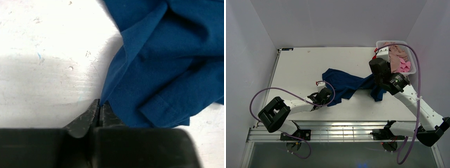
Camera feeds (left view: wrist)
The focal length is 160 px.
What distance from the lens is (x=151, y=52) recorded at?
14.5 centimetres

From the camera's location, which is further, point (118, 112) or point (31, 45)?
point (118, 112)

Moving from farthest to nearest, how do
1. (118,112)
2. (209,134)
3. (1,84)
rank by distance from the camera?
(209,134)
(118,112)
(1,84)

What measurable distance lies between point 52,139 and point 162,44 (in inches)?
5.25

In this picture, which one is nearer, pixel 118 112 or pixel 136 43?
pixel 136 43

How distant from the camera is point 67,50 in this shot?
13.5cm

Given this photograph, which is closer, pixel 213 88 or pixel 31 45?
pixel 31 45

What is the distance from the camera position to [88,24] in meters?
0.137

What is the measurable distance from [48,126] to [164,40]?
132 millimetres

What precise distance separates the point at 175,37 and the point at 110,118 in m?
0.098

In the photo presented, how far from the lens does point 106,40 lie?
0.471ft

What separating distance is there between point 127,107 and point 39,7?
0.119 meters

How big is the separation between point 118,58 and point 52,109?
0.250 feet

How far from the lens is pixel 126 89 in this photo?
0.502 feet

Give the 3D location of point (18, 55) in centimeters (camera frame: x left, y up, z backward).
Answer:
(7.7, 2.3, -12.5)

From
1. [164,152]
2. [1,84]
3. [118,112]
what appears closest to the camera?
[164,152]

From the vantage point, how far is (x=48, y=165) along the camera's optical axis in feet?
0.099

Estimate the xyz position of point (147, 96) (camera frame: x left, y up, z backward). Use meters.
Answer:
(-0.037, -0.012, -0.159)

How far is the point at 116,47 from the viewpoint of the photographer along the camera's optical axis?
0.147 metres

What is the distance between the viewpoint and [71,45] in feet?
0.444

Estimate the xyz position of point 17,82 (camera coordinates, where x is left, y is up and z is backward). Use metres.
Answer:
(0.080, 0.002, -0.127)

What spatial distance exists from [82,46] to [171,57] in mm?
84

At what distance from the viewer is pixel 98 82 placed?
0.147 metres
